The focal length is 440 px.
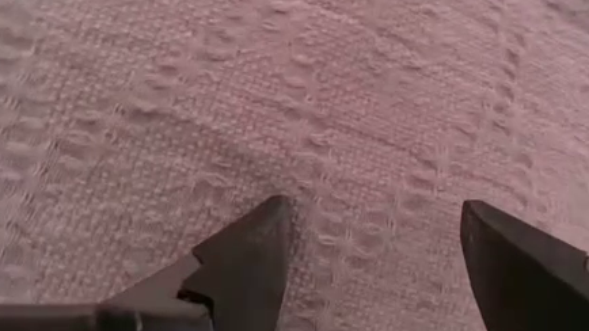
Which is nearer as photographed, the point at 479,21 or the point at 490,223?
the point at 490,223

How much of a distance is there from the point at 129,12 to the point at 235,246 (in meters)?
0.069

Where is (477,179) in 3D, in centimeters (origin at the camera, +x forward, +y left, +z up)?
(12.5, -5.4, -0.4)

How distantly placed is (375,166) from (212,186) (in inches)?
1.70

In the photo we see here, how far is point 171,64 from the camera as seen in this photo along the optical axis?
0.363 ft

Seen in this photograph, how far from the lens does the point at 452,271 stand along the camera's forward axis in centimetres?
12.1

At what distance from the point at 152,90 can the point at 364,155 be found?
5.6 centimetres

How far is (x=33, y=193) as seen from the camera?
0.104 metres

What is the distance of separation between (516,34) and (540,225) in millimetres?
61

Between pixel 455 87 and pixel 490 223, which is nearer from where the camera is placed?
pixel 490 223

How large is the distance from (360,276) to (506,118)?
0.214ft

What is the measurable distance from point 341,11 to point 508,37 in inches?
2.16

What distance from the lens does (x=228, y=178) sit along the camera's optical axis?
0.112 metres

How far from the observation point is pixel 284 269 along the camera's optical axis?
0.100m

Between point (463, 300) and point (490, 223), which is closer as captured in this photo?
point (490, 223)

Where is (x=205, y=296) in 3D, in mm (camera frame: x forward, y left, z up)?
(63, 12, -18)

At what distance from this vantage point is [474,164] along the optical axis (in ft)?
0.410

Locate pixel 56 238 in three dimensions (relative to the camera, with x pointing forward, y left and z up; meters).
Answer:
(0.104, 0.053, -0.016)

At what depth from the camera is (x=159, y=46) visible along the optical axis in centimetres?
11.1

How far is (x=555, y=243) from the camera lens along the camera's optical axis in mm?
76

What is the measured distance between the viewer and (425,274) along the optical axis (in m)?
0.119
